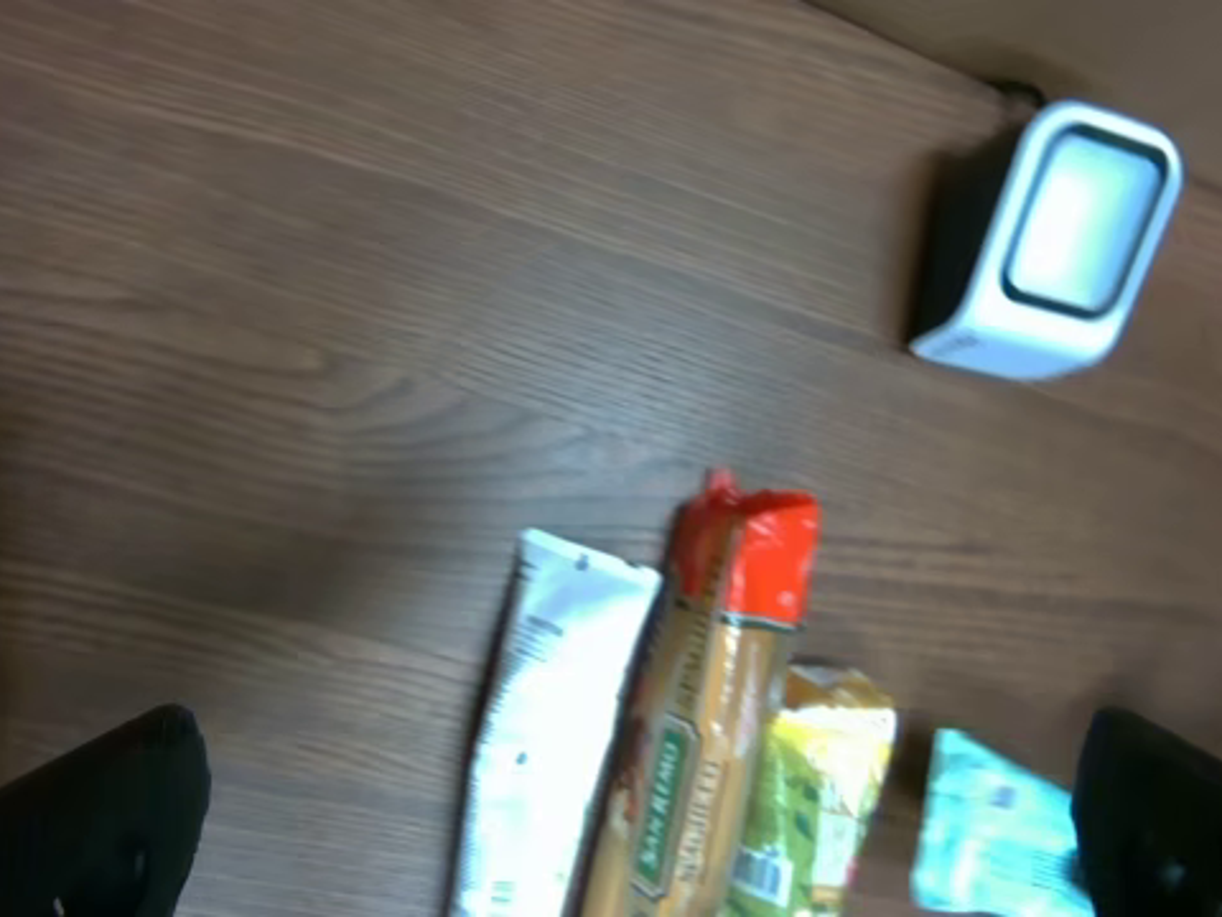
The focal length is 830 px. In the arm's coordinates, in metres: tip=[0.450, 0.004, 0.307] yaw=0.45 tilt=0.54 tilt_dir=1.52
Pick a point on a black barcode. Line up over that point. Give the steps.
Black barcode: at (762, 874)
Spot straight below the gripper: (446, 540)
Error right in the picture: about 0.145 m
Error up in the picture: about -0.157 m
Picture right, in the arm's axes = (cos(yaw), sin(yaw)) = (cos(0.45), sin(0.45)) = (0.900, 0.435)
Picture up, in the arm's axes = (-sin(yaw), cos(yaw)) = (-0.435, 0.900)
Move = error right * picture right + error up * picture up = 0.145 * (0.900, 0.435) + (-0.157) * (-0.435, 0.900) = (0.199, -0.078) m
Goal = tip + move = (0.450, 0.004) + (0.199, -0.078) = (0.649, -0.074) m
Distance to move = sqrt(0.199^2 + (-0.078)^2) = 0.214 m
Lined up before moving (within 0.02 m)? 0.214 >= 0.02, so no
